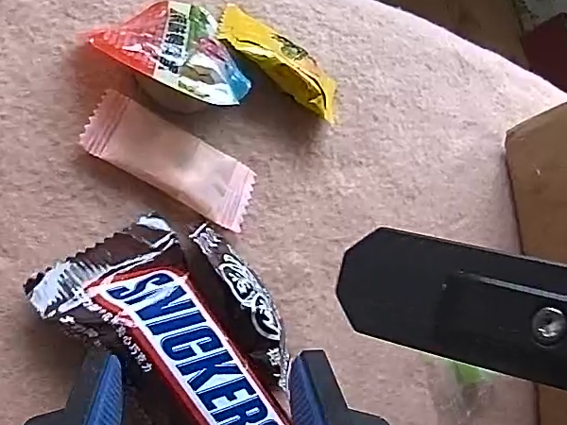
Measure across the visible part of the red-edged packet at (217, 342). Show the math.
Physical size: about 4.3 cm
Edges: (134, 409), (272, 300)
Apparent size = sqrt((272 - 134)^2 + (409 - 300)^2) = 176 px
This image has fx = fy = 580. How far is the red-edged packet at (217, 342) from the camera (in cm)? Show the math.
Depth = focal length * physical size / apparent size = 580 * 4.3 / 176 = 14.2 cm
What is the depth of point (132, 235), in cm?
14.2
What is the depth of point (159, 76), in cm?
14.4
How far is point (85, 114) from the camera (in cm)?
15.4
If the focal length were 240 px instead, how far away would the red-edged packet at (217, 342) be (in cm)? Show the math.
Depth = focal length * physical size / apparent size = 240 * 4.3 / 176 = 5.9 cm
